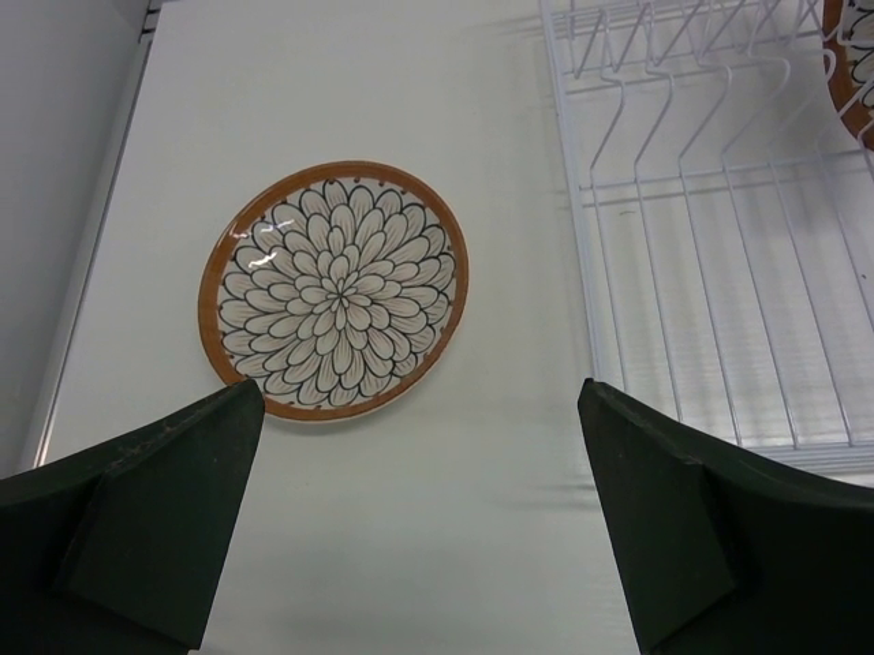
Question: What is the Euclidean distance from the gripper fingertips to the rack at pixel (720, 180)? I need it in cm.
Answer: Approximately 34.9 centimeters.

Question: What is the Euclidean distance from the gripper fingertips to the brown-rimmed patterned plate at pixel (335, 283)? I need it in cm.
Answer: Approximately 28.1 centimeters.

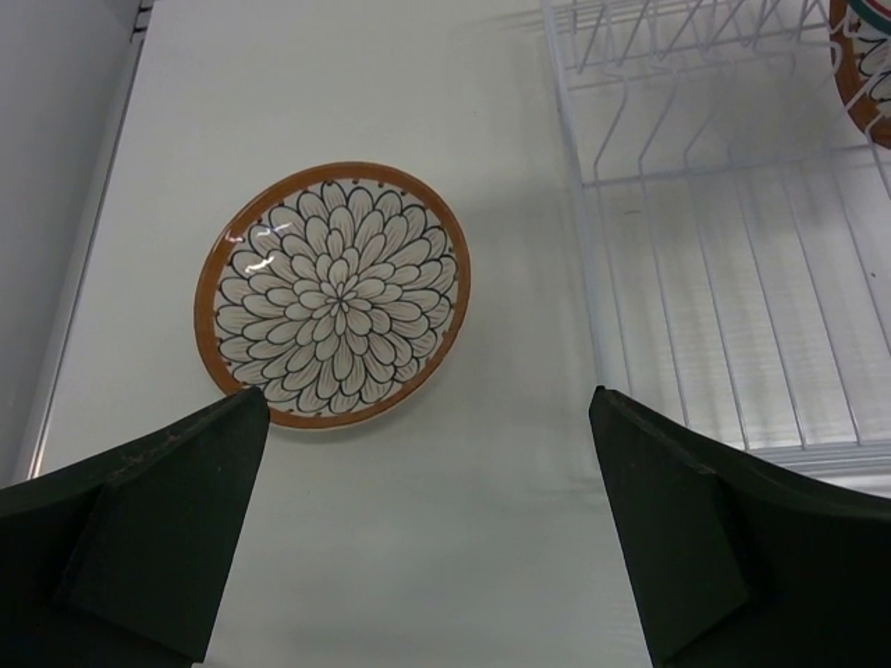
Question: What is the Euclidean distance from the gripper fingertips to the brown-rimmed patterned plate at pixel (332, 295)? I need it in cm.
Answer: Approximately 27.6 centimeters.

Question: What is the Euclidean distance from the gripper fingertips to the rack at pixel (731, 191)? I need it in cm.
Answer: Approximately 34.0 centimeters.

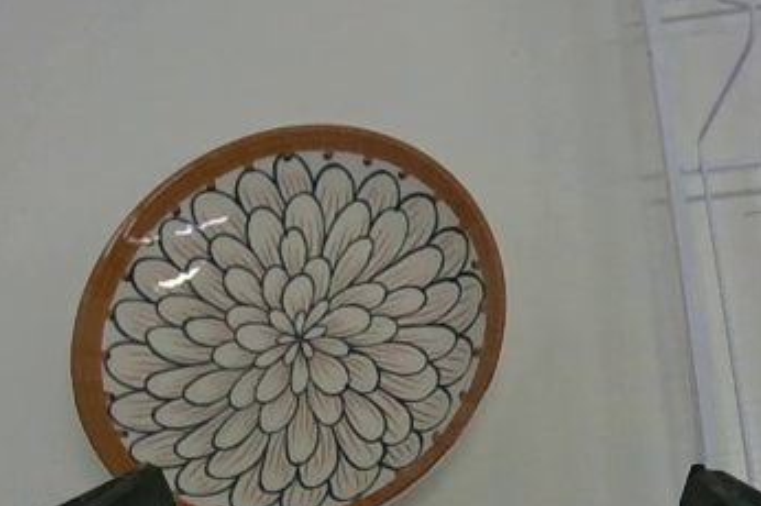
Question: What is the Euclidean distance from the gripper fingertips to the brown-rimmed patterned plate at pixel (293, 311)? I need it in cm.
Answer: Approximately 28.5 centimeters.

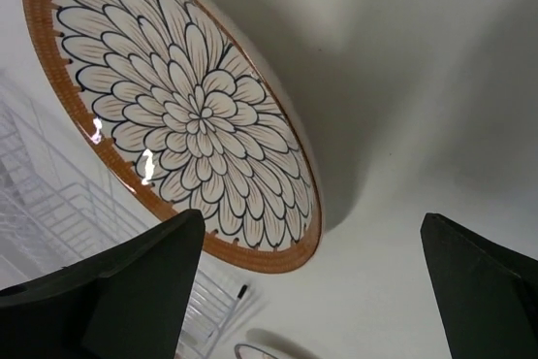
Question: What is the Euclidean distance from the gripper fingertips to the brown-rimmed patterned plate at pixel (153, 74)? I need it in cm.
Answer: Approximately 14.7 centimeters.

